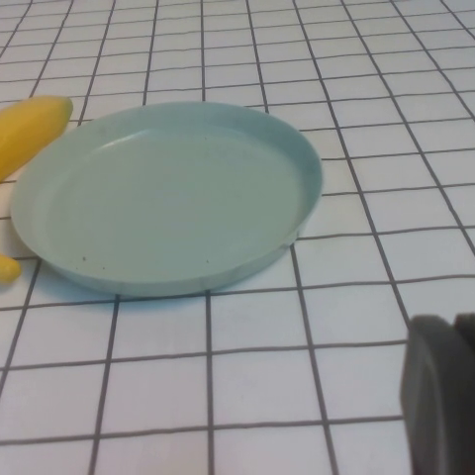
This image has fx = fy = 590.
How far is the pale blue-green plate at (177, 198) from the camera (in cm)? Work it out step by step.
Physical span: about 17.9 cm
Edge pixels: (13, 199), (317, 199)
Span in the image = 317 - 13 = 304 px
Depth = focal length * physical span / span in the image = 590 * 17.9 / 304 = 34.7 cm
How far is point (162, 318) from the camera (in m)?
0.30
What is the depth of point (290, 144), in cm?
39.5
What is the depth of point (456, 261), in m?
0.33
